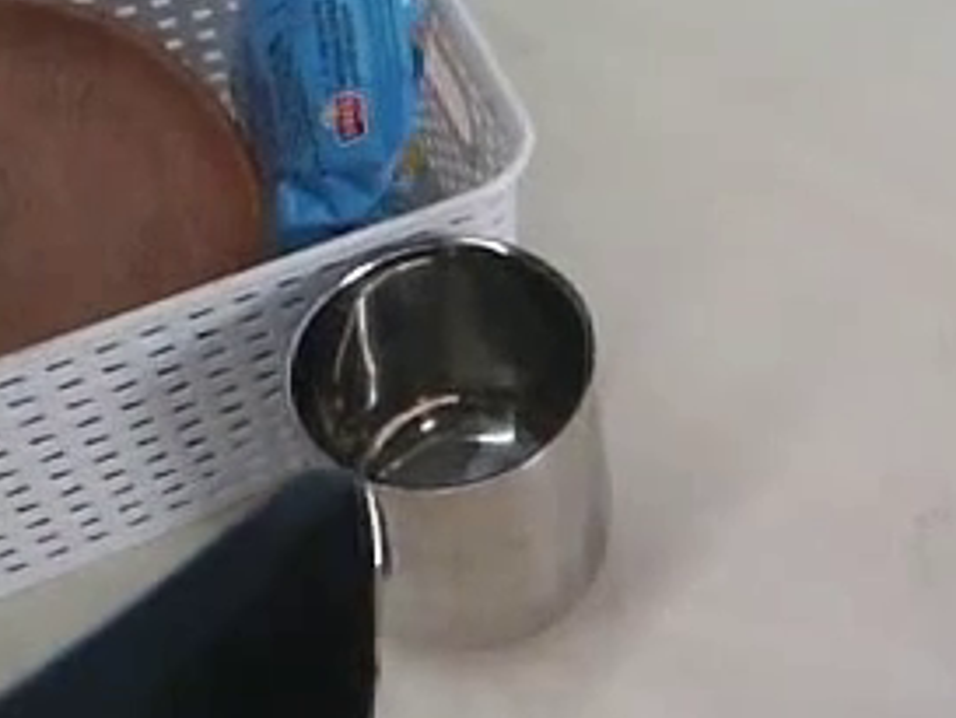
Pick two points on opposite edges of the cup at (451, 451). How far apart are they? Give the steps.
Real size ~ 9.6 cm
Endpoints: (431, 243), (470, 644)
Size in pixels = sqrt((470 - 431)**2 + (644 - 243)**2) = 403 px
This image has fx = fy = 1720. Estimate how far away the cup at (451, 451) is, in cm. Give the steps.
Depth = focal length * real size / size in pixels = 1720 * 9.6 / 403 = 41.0 cm
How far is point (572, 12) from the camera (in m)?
0.56
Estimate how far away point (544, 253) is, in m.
0.49
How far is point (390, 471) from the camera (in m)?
0.41
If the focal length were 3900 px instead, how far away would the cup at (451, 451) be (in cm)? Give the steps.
Depth = focal length * real size / size in pixels = 3900 * 9.6 / 403 = 92.9 cm
